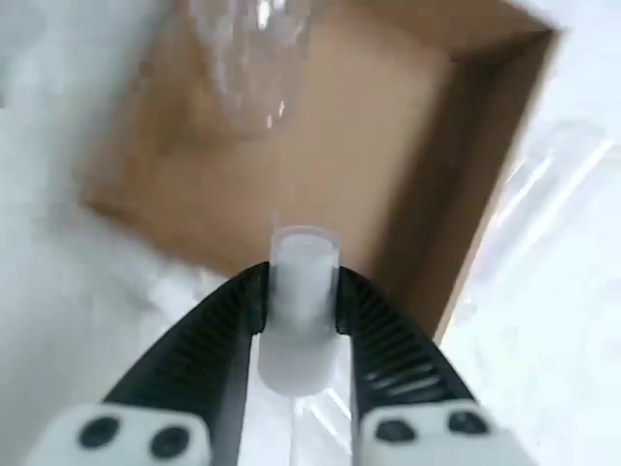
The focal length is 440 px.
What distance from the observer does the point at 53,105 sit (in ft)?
0.686

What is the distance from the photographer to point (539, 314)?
263 millimetres

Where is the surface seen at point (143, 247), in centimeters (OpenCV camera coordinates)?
(-8.6, 0.7, 21.4)

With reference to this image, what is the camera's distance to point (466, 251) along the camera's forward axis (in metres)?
0.202

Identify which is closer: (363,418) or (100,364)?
(363,418)

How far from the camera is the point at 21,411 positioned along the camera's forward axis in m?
0.204

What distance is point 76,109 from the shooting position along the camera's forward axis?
8.29 inches

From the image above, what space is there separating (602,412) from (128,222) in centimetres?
29.5

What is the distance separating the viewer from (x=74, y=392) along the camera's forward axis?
0.681 ft

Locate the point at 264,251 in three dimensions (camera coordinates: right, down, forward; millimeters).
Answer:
(-29, 10, 227)

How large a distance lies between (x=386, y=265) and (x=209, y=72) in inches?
5.33

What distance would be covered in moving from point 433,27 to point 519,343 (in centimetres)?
18.7

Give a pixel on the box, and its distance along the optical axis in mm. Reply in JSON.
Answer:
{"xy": [388, 174], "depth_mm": 240}

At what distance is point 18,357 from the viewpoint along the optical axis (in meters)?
0.204

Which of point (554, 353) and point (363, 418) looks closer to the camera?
point (363, 418)

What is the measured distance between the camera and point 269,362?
0.139 m

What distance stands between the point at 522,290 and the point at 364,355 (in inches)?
7.67

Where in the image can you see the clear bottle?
(248,58)

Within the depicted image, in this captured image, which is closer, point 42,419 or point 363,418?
point 363,418
